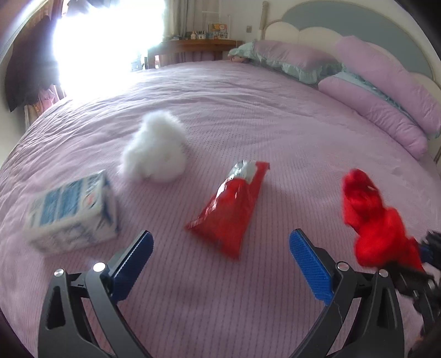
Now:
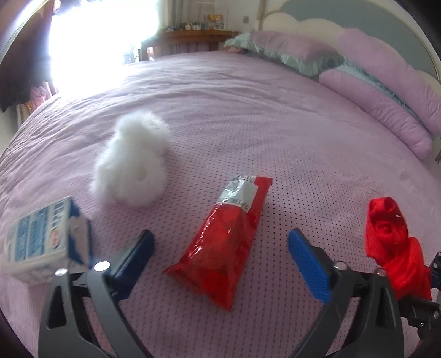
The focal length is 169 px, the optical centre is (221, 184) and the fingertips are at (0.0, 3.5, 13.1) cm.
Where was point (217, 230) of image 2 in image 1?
[226, 194]
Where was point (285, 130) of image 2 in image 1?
[284, 131]
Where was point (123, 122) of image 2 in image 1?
[149, 117]
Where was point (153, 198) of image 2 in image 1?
[175, 176]
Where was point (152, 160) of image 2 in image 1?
[174, 147]
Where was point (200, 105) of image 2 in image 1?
[208, 110]
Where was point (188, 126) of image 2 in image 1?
[199, 126]
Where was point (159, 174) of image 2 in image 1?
[180, 158]
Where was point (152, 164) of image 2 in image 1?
[175, 150]
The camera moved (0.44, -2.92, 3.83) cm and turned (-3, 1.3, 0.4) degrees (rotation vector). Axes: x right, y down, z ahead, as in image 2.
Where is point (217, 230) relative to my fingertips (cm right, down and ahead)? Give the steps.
Same point in image 1: (226, 194)
Lens distortion: small
Without the rotation = (226, 194) rotated by (3, -1.3, -0.4) degrees = (222, 185)
Shift in y = 185 - 230 = -45 px
Pixels from centre = 185 - 184 = 1 px
Depth = (focal length × move down - pixels from centre × move ahead) / shift = (169 × (-2.92) - 1 × 3.83) / (-45) = (-493.48 - 3.83) / (-45) = -497.31 / (-45) = 11.1 cm
Right of the camera = (x - centre x) × depth / focal length = (217 - 221) × 11.1 / 169 = -0.3 cm
Down from the camera = (y - centre y) × depth / focal length = (230 - 184) × 11.1 / 169 = 3.0 cm
Offset = (right, down, depth) - fingertips = (-0.3, 3.0, 11.1) - (0.0, 3.5, 13.1) = (-0.3, -0.5, -2.0) cm
Would the fingertips close on that exact spot? yes
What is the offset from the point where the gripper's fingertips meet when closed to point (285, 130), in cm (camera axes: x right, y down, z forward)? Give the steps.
Same point in image 1: (284, 131)
Lens distortion: small
Without the rotation = (284, 131) rotated by (3, -1.3, -0.4) degrees = (280, 121)
Shift in y = 121 - 130 = -9 px, too small to triangulate
Depth ≈ 24.8 cm
Right of the camera ≈ 10.3 cm
Down from the camera ≈ -8.7 cm
Offset = (right, down, depth) - fingertips = (10.3, -8.7, 24.8) - (0.0, 3.5, 13.1) = (10.3, -12.2, 11.7) cm
Would the fingertips close on that exact spot? no
